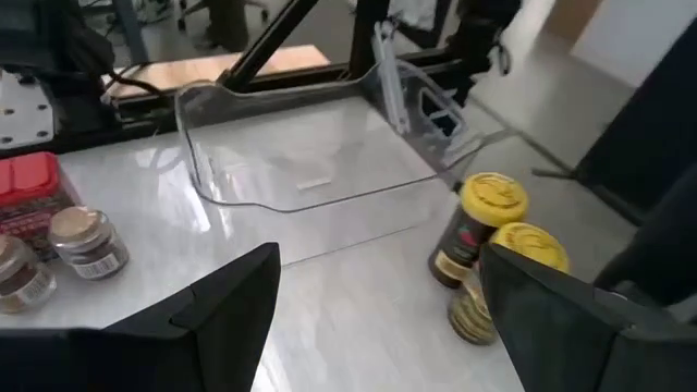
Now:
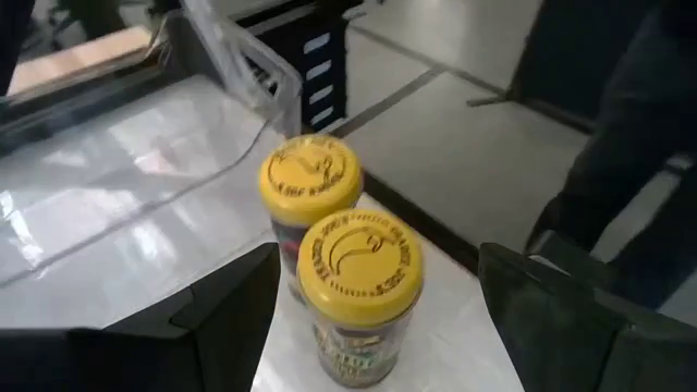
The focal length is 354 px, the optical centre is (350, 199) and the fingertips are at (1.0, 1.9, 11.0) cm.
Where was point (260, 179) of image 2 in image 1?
[465, 191]
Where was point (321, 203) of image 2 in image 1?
[508, 214]
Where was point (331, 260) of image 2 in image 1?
[520, 246]
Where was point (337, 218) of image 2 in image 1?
[519, 225]
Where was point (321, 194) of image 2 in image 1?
[507, 210]
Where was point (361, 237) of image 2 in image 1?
[534, 239]
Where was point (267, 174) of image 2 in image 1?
[471, 189]
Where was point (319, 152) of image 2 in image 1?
[504, 185]
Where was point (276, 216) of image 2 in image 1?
[476, 216]
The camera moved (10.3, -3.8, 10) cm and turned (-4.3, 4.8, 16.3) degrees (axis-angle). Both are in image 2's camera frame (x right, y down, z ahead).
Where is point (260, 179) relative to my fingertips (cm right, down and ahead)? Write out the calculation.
Match in image 1: (465, 191)
Lens distortion: small
Without the rotation = (465, 191) rotated by (4.3, -4.8, -16.3) degrees = (424, 138)
Shift in x = 424 - 260 = 164 px
Pixels from centre = 424 - 350 = 74 px
Depth = (focal length * move right - pixels from centre * move ahead) / shift = (354 * 10.3 - 74 * 10) / 164 = (3646.2 - 740) / 164 = 2906.2 / 164 = 17.7 cm
Right of the camera = (x - centre x) * depth / focal length = (260 - 350) * 17.7 / 354 = -4.5 cm
Down from the camera = (y - centre y) * depth / focal length = (179 - 199) * 17.7 / 354 = -1.0 cm
From the fingertips = (right, down, depth) - fingertips = (-4.5, -1.0, 17.7) - (1.0, 1.9, 11.0) = (-5.5, -2.9, 6.7) cm
Would the fingertips close on that exact spot? no
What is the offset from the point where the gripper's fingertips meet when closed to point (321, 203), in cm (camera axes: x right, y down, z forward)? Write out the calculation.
Match in image 1: (508, 214)
Lens distortion: small
Without the rotation = (508, 214) rotated by (4.3, -4.8, -16.3) degrees = (469, 148)
Shift in x = 469 - 321 = 148 px
Pixels from centre = 469 - 350 = 119 px
Depth = (focal length * move right - pixels from centre * move ahead) / shift = (354 * 10.3 - 119 * 10) / 148 = (3646.2 - 1190) / 148 = 2456.2 / 148 = 16.6 cm
Right of the camera = (x - centre x) * depth / focal length = (321 - 350) * 16.6 / 354 = -1.4 cm
Down from the camera = (y - centre y) * depth / focal length = (203 - 199) * 16.6 / 354 = 0.2 cm
From the fingertips = (right, down, depth) - fingertips = (-1.4, 0.2, 16.6) - (1.0, 1.9, 11.0) = (-2.4, -1.7, 5.6) cm
Would the fingertips close on that exact spot? no
